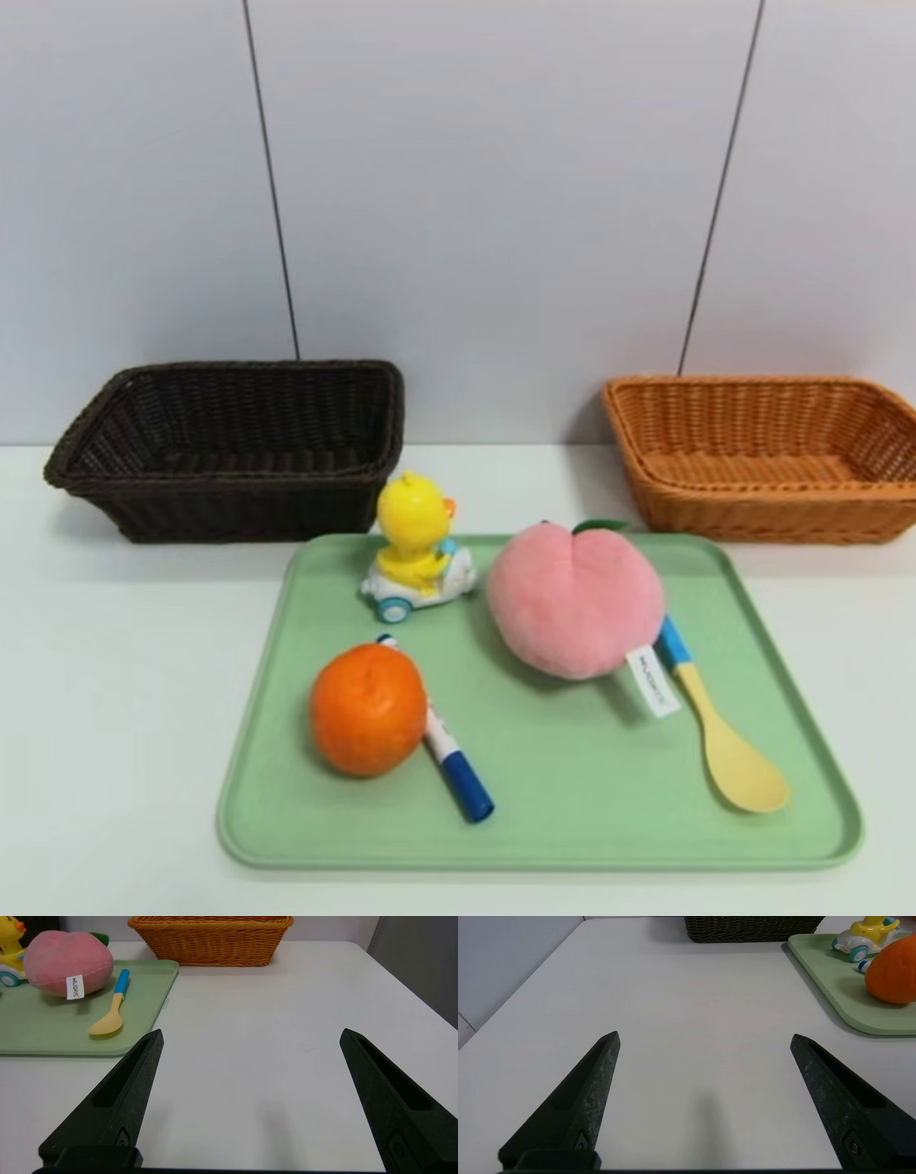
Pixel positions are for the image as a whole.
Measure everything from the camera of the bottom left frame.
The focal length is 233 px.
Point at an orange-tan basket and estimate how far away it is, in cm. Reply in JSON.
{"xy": [211, 943], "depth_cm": 41.7}
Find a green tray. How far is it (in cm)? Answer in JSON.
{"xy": [42, 1034], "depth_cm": 29.8}
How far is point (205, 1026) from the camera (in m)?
0.310
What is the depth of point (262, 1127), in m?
0.199
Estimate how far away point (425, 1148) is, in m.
0.062
